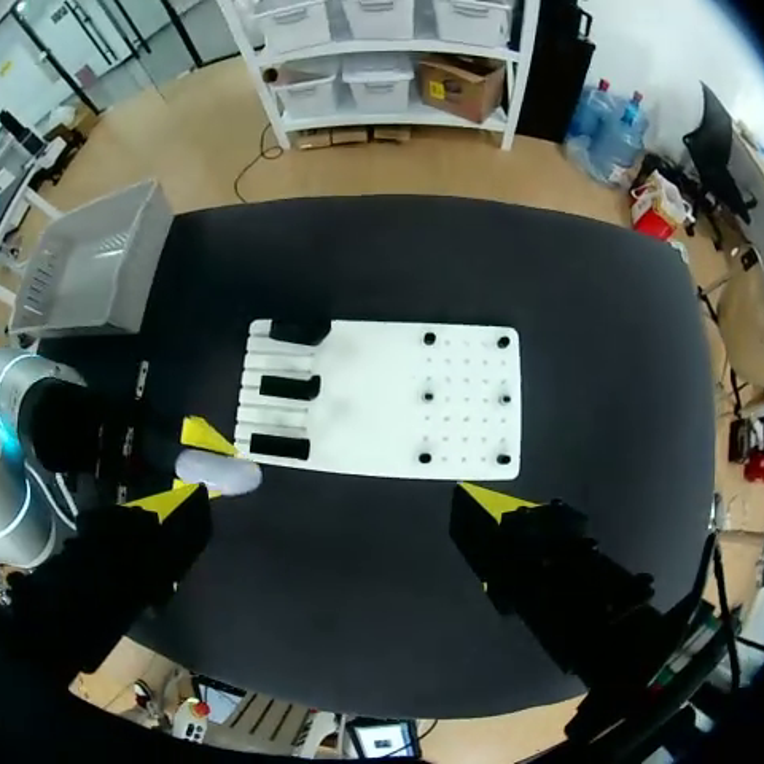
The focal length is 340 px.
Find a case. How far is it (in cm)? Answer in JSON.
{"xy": [220, 465], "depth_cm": 18.9}
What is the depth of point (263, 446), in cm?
31.6
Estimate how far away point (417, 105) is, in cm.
121.7
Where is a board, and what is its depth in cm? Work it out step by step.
Location: (457, 400)
Edge pixels: (375, 477), (383, 322)
Apparent size = √((383 - 375)² + (477 - 322)²) = 155 px
True size ≈ 15.8 cm
Depth = focal length · true size / apparent size = 340 · 15.8 / 155 = 34.7 cm
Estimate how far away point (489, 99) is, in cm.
103.6
